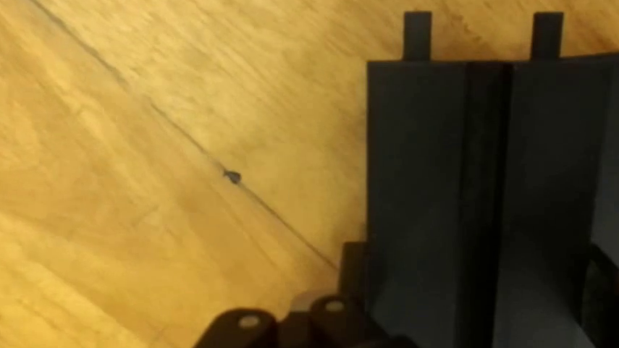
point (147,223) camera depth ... 20.4 cm
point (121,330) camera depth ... 21.5 cm
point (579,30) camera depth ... 17.2 cm
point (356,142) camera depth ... 19.0 cm
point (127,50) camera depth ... 19.1 cm
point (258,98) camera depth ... 19.0 cm
